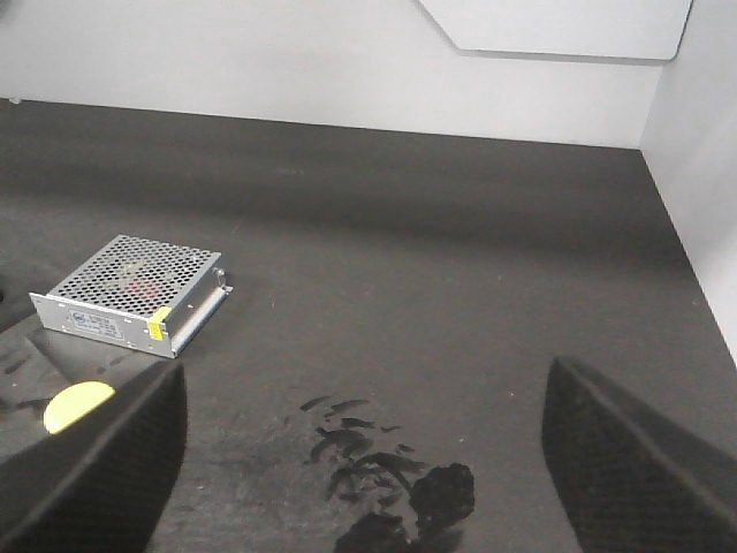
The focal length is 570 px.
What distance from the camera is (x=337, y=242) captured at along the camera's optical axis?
611 mm

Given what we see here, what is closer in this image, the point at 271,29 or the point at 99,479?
the point at 99,479

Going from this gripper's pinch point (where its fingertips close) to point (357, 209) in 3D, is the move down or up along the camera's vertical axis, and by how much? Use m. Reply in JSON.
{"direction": "up", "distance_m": 0.088}

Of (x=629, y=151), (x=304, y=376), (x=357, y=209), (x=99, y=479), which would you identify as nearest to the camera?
(x=99, y=479)

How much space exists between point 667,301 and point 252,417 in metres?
0.39

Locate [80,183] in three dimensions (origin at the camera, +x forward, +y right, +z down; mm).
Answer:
(721, -362, -94)

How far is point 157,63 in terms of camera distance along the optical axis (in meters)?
0.89

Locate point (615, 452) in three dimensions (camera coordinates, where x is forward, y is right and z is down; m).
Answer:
(0.092, 0.040, 0.031)

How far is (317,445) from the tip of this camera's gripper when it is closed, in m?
0.30

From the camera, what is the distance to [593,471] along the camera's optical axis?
99 millimetres

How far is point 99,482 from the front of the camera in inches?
3.26

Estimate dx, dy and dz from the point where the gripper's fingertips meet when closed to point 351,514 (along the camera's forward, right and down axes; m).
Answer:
(0.235, -0.010, 0.129)

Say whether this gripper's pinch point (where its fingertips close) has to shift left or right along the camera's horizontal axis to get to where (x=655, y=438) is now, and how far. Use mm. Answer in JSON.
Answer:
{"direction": "right", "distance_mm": 43}

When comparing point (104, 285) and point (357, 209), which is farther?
point (357, 209)

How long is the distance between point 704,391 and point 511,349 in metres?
0.14

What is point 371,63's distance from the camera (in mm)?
817

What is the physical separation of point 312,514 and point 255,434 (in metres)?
0.07

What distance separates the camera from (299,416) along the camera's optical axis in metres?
0.42

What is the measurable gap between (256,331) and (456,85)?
19.60 inches

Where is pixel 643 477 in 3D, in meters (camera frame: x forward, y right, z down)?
(0.084, 0.040, 0.032)

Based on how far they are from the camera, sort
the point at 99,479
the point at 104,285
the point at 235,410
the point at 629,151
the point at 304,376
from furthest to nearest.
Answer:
the point at 629,151 → the point at 104,285 → the point at 304,376 → the point at 235,410 → the point at 99,479

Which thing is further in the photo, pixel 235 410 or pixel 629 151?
pixel 629 151

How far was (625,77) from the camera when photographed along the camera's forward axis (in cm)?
76.3

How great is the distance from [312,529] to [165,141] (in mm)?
642

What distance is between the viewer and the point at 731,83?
1.763ft

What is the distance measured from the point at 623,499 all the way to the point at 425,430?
32.9cm

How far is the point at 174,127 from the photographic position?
87.4cm
